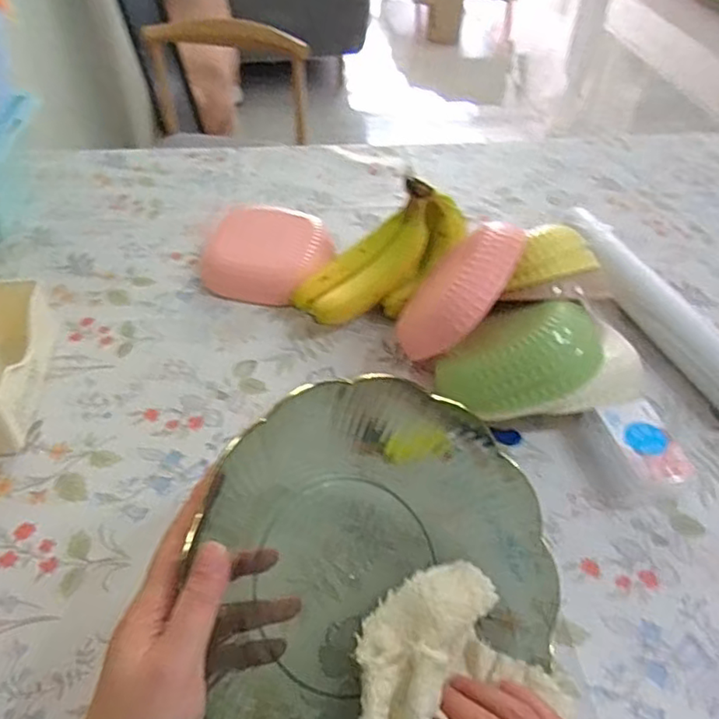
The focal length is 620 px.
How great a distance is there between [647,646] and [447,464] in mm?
190

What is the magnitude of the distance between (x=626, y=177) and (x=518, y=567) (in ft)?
2.071

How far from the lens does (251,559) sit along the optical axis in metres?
0.374

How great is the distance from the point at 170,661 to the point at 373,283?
16.63 inches

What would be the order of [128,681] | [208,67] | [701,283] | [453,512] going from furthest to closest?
[208,67]
[701,283]
[453,512]
[128,681]

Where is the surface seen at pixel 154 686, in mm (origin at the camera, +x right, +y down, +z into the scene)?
(-90, 143, 271)

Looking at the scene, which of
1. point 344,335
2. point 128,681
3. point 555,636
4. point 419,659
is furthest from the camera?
point 344,335

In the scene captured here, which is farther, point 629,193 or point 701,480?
point 629,193

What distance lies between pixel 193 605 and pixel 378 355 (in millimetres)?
360

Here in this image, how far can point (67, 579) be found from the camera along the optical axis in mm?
447

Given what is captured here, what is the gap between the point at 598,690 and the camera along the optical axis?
40.3 cm

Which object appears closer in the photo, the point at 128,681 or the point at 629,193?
the point at 128,681

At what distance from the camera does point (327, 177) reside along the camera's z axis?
85.3 centimetres

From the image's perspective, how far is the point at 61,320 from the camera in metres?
0.630

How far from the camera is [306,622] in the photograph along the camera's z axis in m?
0.426

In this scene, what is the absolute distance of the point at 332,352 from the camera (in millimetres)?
620

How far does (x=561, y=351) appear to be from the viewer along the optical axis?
498 millimetres

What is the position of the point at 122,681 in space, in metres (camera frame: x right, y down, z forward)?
(-0.106, 0.144, 0.277)

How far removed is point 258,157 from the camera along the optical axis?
0.910 meters

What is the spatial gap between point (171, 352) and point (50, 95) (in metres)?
1.430

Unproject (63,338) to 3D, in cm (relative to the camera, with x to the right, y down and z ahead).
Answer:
(-29.5, -2.1, 61.7)

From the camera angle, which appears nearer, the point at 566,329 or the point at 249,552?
the point at 249,552

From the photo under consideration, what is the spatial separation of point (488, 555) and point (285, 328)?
11.97 inches
